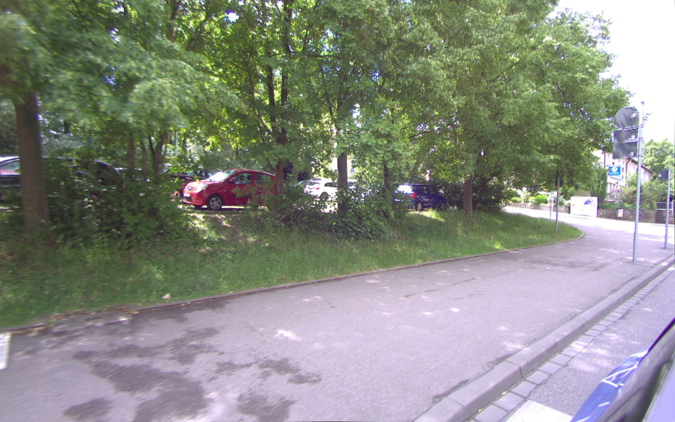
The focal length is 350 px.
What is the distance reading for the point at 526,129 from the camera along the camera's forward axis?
39.2 ft

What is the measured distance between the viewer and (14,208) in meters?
6.59

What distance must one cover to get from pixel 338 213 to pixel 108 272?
6.81m

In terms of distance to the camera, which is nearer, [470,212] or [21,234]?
[21,234]

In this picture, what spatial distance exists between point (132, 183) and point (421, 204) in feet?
47.3

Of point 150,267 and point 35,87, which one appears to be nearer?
point 35,87

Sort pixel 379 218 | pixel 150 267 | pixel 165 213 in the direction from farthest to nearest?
1. pixel 379 218
2. pixel 165 213
3. pixel 150 267

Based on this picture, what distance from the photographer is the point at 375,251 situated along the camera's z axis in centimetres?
879

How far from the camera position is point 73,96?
12.2ft

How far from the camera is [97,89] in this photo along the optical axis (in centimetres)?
361

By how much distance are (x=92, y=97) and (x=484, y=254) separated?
923 centimetres

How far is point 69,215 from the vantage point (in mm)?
6873

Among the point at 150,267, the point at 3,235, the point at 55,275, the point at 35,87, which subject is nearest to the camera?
the point at 35,87

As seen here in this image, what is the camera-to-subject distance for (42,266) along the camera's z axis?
563 cm

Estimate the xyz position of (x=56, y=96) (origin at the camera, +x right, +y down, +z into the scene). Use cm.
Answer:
(-255, -98, 322)

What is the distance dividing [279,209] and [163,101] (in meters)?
6.92

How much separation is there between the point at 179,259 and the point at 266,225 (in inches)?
138

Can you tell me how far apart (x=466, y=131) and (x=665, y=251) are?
747 cm

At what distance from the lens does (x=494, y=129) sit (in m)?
12.1

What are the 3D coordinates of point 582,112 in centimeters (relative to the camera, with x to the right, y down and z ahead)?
(881, -321, 1232)

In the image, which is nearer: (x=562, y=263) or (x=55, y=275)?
(x=55, y=275)

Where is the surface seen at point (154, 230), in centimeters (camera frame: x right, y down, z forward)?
(-383, 49, 750)

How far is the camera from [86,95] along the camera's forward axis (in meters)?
3.70
